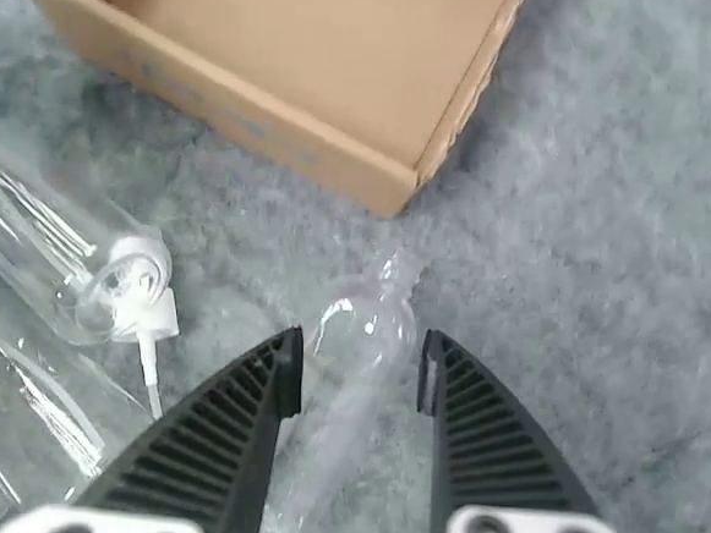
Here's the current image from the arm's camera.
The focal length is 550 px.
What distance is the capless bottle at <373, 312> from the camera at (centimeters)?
22.0 cm
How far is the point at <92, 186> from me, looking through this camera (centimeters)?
22.0 cm
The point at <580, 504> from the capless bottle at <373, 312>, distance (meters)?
0.141 m
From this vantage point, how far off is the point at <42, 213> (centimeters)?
21.7 cm
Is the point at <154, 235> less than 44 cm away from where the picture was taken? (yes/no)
yes
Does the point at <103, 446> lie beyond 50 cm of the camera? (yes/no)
no
